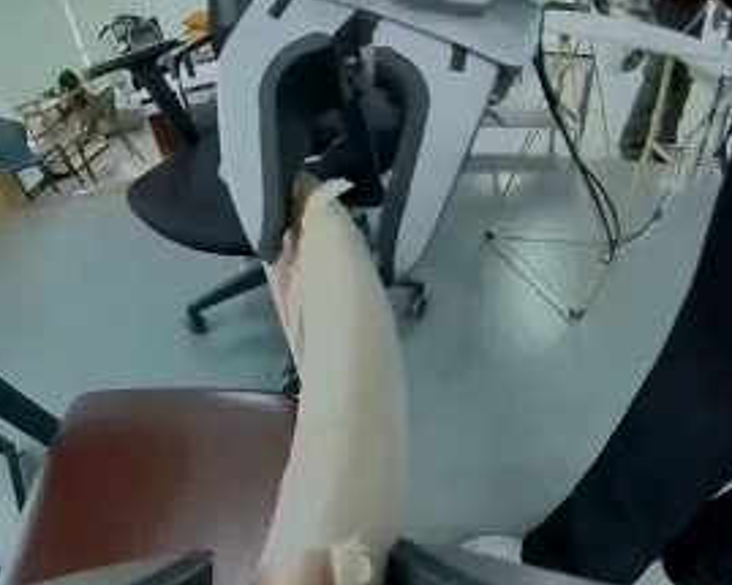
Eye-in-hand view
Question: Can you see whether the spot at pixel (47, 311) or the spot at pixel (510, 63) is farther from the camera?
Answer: That would be the spot at pixel (47, 311).

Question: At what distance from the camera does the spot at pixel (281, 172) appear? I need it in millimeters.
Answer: The camera is 162 mm from the spot at pixel (281, 172).

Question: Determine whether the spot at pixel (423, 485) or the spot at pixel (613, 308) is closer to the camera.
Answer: The spot at pixel (423, 485) is the nearer one.

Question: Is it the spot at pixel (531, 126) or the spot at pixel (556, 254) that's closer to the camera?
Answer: The spot at pixel (556, 254) is closer.

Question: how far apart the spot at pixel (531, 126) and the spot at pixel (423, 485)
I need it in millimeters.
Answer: 1619 mm or so.

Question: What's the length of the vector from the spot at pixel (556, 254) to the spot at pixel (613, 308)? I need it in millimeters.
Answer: About 258 mm.

